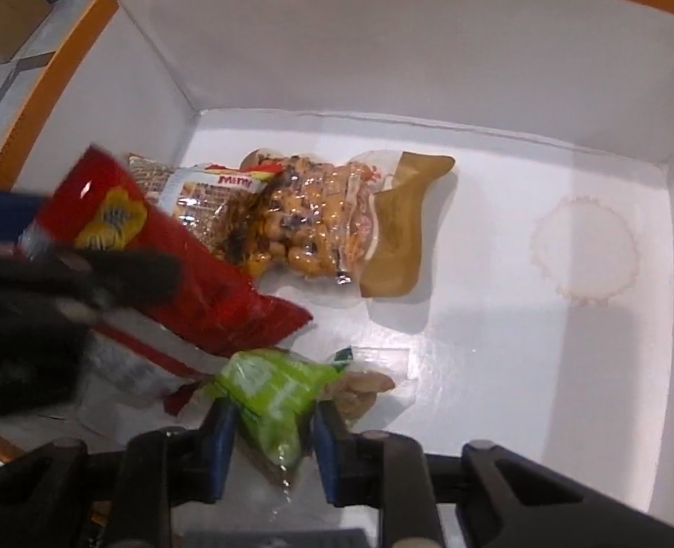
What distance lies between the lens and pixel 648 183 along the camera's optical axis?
0.219m

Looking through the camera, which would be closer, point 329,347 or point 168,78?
point 329,347

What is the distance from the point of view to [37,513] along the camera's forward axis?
0.179 ft

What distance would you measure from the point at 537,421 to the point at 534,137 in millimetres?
143

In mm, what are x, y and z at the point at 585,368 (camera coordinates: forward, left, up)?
(195, -112, -40)

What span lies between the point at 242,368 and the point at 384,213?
0.338ft

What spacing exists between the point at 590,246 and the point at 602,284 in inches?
0.78

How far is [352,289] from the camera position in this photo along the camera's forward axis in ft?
0.747

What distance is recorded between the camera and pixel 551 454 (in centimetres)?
18.4

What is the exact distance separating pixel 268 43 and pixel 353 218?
3.93 inches

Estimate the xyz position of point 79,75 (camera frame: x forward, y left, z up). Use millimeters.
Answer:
(194, 119, 97)

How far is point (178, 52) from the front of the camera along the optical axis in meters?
0.241

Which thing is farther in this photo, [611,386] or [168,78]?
[168,78]

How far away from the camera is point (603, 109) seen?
202mm

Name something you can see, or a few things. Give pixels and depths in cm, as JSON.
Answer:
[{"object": "grid-patterned pack", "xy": [198, 196], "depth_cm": 20.8}, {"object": "tan pack", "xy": [403, 228], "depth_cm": 20.5}, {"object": "red snack bag", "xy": [226, 302], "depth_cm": 17.9}, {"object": "green snack bag", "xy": [275, 397], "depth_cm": 13.8}]

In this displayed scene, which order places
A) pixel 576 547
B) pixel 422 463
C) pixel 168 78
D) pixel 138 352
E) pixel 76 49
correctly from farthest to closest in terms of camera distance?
pixel 168 78, pixel 76 49, pixel 138 352, pixel 422 463, pixel 576 547

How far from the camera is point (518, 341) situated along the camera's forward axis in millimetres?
206

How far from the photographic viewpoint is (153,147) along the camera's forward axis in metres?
0.260
